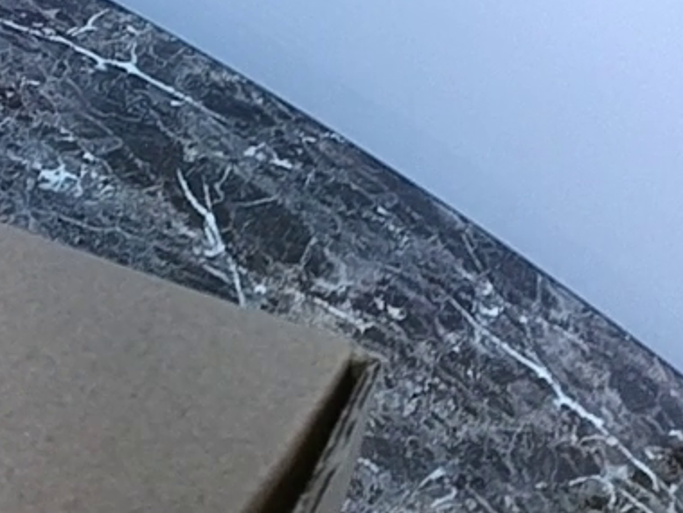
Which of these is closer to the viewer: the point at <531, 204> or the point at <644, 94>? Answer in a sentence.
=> In the comparison between the point at <531, 204> and the point at <644, 94>, the closer to the camera is the point at <644, 94>.
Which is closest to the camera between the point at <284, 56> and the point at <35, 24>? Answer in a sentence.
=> Comparing the point at <284, 56> with the point at <35, 24>, the nearer to the camera is the point at <35, 24>.
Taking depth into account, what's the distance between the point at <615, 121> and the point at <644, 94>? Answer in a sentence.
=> The vector from the point at <615, 121> to the point at <644, 94> has a length of 3.8 centimeters.
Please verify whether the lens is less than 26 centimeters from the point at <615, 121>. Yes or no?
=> No
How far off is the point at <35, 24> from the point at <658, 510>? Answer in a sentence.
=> Going straight from the point at <658, 510> to the point at <35, 24> covers 70.6 centimeters.
